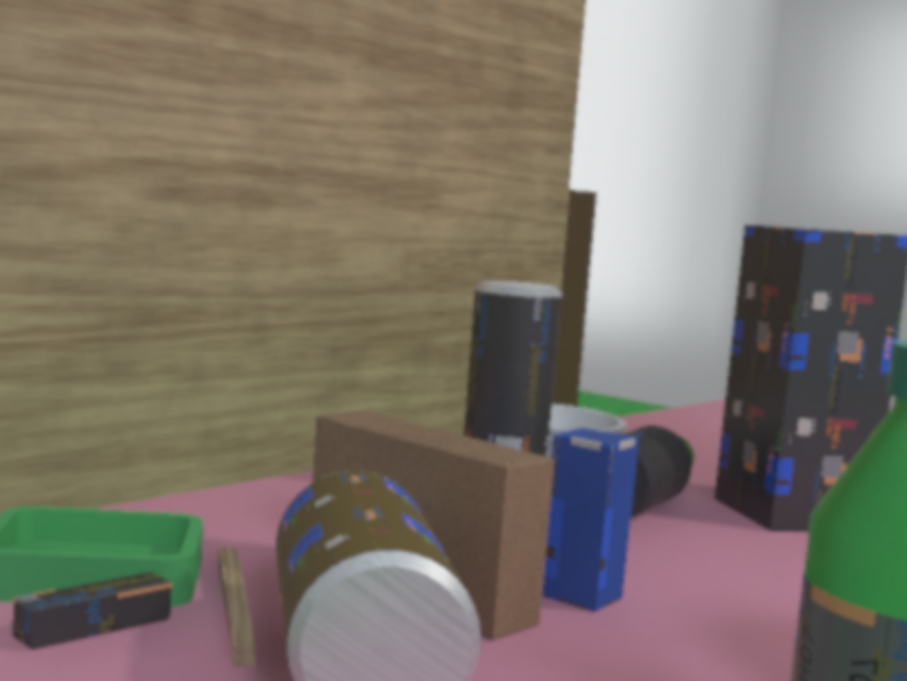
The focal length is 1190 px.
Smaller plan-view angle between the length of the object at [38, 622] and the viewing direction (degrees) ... 43
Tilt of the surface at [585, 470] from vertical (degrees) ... 0
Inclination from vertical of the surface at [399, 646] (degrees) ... 0
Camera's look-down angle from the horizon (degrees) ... 7
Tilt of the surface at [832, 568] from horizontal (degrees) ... 90
